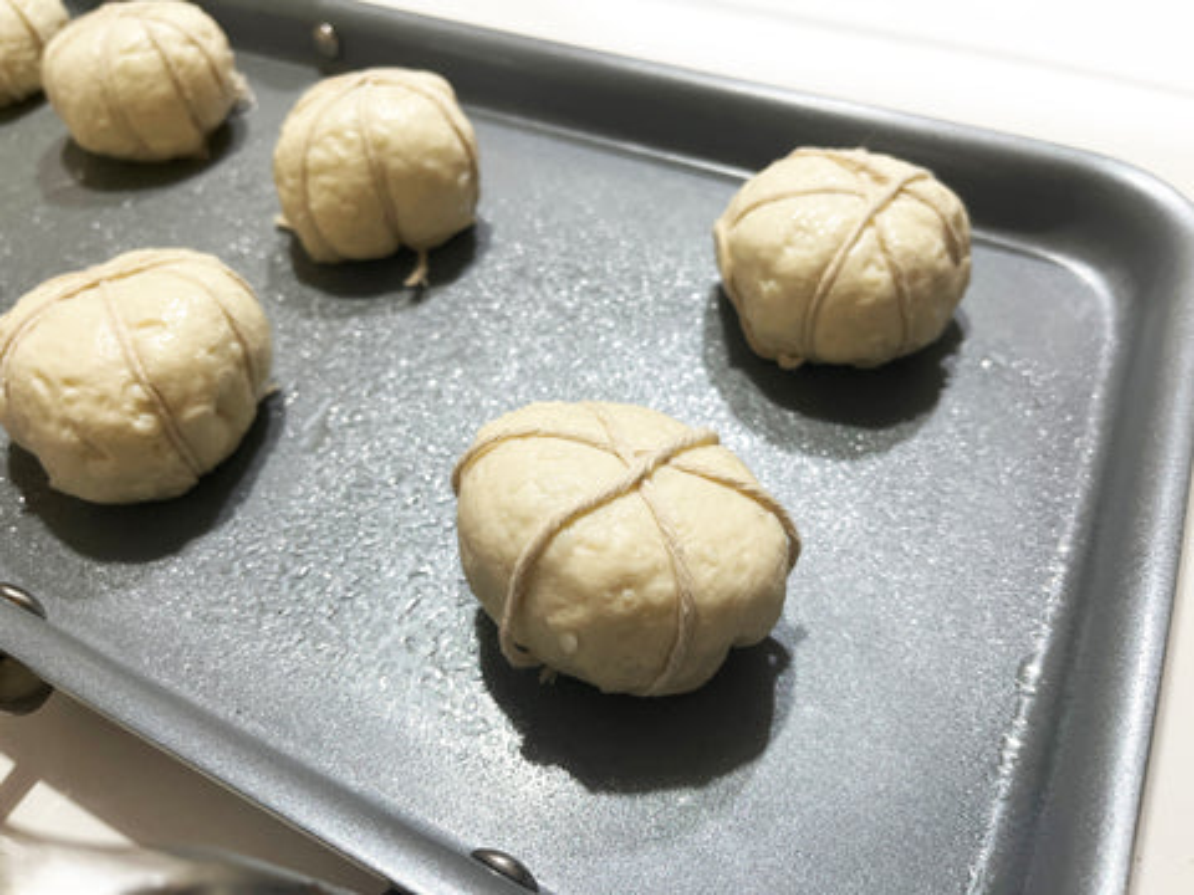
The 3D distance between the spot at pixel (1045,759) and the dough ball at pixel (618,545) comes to 103 mm.
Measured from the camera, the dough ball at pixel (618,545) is 260 mm away.
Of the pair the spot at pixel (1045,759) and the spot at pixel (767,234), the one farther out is the spot at pixel (767,234).
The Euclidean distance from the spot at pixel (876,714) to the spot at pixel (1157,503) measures 79 mm.
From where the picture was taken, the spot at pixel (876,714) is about 284 mm away.
